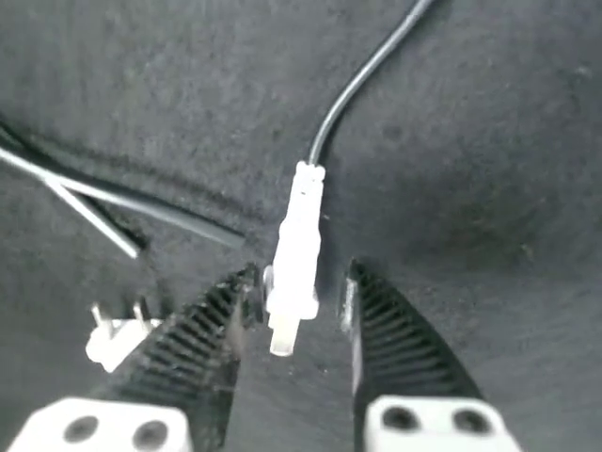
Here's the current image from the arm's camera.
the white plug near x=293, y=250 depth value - 117 millimeters
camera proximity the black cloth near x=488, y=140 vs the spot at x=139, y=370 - The spot at x=139, y=370
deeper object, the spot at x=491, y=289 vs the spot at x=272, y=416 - The spot at x=272, y=416
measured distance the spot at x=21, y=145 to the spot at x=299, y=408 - 127 millimeters
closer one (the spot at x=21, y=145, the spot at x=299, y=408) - The spot at x=21, y=145
